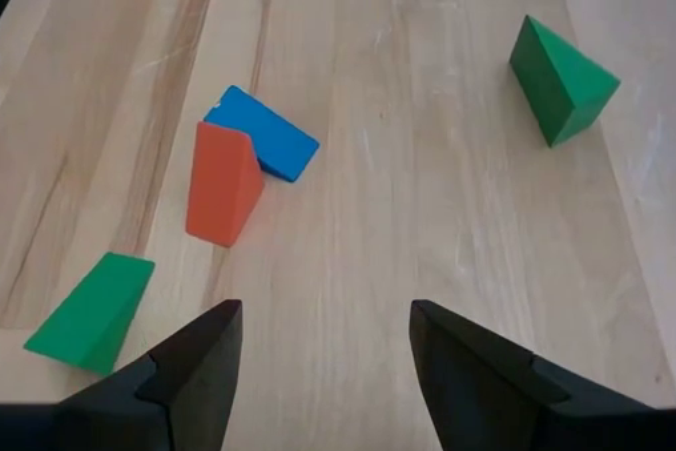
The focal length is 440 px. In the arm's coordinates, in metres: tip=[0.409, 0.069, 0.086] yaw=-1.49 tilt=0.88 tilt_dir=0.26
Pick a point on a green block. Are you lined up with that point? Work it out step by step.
Green block: pixel (568, 85)
Where the gripper would land, going straight down: (352, 381)
Gap right in the picture: about 0.109 m
Gap up in the picture: about 0.123 m
Picture right, in the arm's axes = (cos(yaw), sin(yaw)) = (cos(-1.49), sin(-1.49)) = (0.081, -0.997)
Picture up, in the arm's axes = (-sin(yaw), cos(yaw)) = (0.997, 0.081)
Move = gap right * picture right + gap up * picture up = 0.109 * (0.081, -0.997) + 0.123 * (0.997, 0.081) = (0.131, -0.099) m
Target = tip + move = (0.409, 0.069) + (0.131, -0.099) = (0.540, -0.030) m
Distance to move = sqrt(0.131^2 + (-0.099)^2) = 0.164 m
Lined up (within 0.02 m)? 0.164 >= 0.02, so no
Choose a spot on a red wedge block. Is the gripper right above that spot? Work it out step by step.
Red wedge block: pixel (225, 188)
Where the gripper would land, going straight down: (352, 381)
Gap right in the picture: about -0.054 m
Gap up in the picture: about 0.089 m
Picture right, in the arm's axes = (cos(yaw), sin(yaw)) = (cos(-1.49), sin(-1.49)) = (0.081, -0.997)
Picture up, in the arm's axes = (-sin(yaw), cos(yaw)) = (0.997, 0.081)
Move = gap right * picture right + gap up * picture up = -0.054 * (0.081, -0.997) + 0.089 * (0.997, 0.081) = (0.084, 0.061) m
Target = tip + move = (0.409, 0.069) + (0.084, 0.061) = (0.493, 0.130) m
Distance to move = sqrt(0.084^2 + 0.061^2) = 0.104 m
Lined up (within 0.02 m)? 0.104 >= 0.02, so no
